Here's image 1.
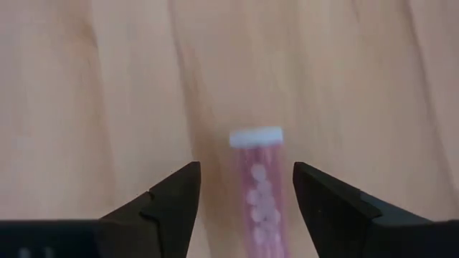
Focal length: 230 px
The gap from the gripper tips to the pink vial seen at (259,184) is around 22 mm.
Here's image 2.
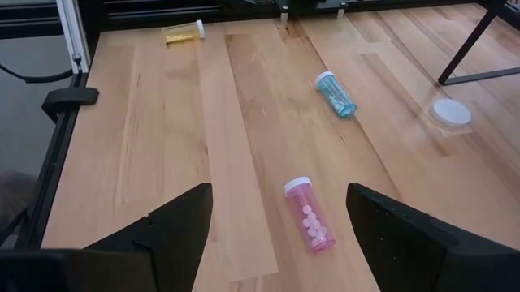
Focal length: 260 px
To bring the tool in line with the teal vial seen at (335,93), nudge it right.
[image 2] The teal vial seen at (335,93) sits 332 mm from the camera.
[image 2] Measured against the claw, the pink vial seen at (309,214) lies right.
